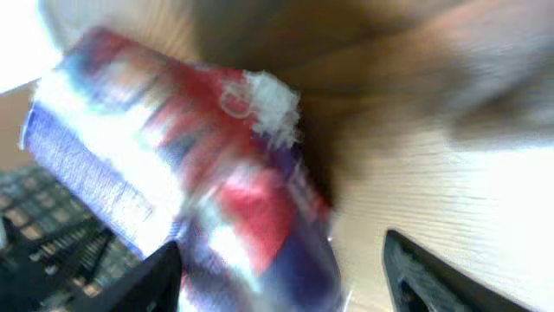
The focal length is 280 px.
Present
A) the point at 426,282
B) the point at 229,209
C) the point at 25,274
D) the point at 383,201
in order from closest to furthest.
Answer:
the point at 426,282 → the point at 229,209 → the point at 383,201 → the point at 25,274

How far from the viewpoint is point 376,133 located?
4.76 inches

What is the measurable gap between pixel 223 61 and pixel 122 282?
0.14 metres

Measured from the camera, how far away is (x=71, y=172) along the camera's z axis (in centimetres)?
11.2

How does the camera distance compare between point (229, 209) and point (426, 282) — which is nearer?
point (426, 282)

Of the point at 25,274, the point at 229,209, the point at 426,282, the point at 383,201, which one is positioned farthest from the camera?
the point at 25,274

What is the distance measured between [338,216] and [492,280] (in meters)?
0.09

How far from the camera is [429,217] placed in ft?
0.42

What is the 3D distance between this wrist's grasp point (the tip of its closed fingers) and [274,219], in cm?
1.3

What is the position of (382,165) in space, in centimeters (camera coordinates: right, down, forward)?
(5.0, 0.5, 12.9)

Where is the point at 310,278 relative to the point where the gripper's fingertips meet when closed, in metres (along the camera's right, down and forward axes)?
(0.013, 0.009, 0.005)

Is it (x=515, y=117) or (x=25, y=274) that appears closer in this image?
(x=515, y=117)

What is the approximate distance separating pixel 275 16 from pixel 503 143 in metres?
0.10

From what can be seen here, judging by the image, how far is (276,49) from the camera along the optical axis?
133 millimetres

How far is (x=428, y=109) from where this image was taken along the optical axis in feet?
0.32

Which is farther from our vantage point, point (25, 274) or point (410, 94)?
point (25, 274)

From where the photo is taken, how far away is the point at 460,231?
119mm

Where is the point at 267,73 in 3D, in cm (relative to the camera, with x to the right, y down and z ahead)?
(-0.4, -4.3, 14.9)

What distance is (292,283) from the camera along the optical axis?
96 millimetres

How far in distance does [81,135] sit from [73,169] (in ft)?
0.05

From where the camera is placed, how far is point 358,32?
98 mm

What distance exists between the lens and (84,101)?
4.05 inches

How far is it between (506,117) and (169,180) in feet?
0.35

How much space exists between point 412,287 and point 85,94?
12.6 centimetres

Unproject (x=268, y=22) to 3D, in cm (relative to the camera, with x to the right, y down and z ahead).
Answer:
(-0.3, -6.0, 12.6)

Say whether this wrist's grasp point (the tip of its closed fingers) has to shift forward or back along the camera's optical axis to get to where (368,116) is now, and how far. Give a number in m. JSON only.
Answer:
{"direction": "forward", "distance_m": 0.023}

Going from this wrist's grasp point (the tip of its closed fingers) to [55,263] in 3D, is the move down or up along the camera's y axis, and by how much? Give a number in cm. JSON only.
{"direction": "down", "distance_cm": 8.4}
